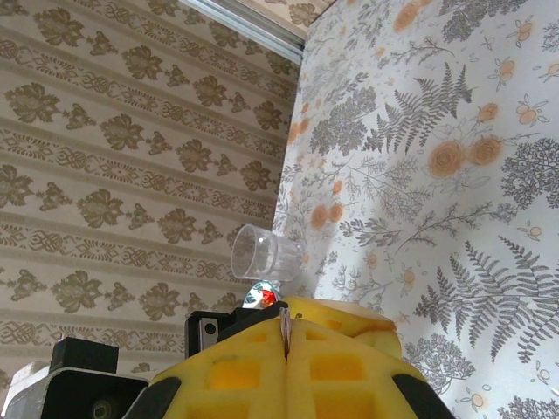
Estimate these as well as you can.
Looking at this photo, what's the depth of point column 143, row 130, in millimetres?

It's 628 mm away.

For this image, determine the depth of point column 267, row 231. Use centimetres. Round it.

Around 52 cm.

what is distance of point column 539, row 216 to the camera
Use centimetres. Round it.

27 cm, roughly.

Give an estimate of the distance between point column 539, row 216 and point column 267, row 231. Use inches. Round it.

Estimated: 13 in.

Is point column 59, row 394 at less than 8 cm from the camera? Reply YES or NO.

NO

